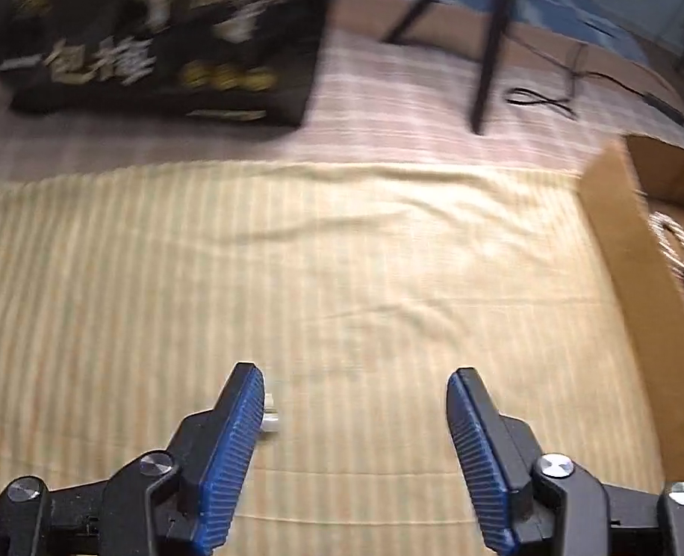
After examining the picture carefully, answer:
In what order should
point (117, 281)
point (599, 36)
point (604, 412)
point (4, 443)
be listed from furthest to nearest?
point (599, 36)
point (604, 412)
point (117, 281)
point (4, 443)

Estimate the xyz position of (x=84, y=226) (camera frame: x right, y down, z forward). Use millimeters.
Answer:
(-144, -27, 227)

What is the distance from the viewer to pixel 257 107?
0.280 m

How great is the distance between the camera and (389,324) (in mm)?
242

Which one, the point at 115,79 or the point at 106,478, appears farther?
the point at 115,79

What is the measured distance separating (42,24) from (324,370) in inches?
10.49

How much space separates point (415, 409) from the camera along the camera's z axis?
22.2cm

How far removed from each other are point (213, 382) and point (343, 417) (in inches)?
2.49

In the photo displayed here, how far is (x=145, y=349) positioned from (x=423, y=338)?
0.142m

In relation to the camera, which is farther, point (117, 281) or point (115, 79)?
point (115, 79)

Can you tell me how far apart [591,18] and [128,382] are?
2.816 ft

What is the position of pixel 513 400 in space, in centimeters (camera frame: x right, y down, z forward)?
(9.3, 6.8, 23.3)

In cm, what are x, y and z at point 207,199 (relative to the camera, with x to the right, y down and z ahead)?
(-7.7, -4.5, 25.4)

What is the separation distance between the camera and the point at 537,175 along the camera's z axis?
0.327 meters

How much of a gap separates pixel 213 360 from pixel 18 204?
0.500ft

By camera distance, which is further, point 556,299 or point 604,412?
point 556,299

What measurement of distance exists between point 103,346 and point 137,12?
0.613 ft

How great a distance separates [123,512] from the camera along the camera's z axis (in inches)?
2.51

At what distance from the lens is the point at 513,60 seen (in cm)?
42.3

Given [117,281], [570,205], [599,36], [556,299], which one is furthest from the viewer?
[599,36]

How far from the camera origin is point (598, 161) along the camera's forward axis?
29.9 centimetres

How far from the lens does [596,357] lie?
10.15 inches

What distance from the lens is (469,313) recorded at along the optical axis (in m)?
0.255
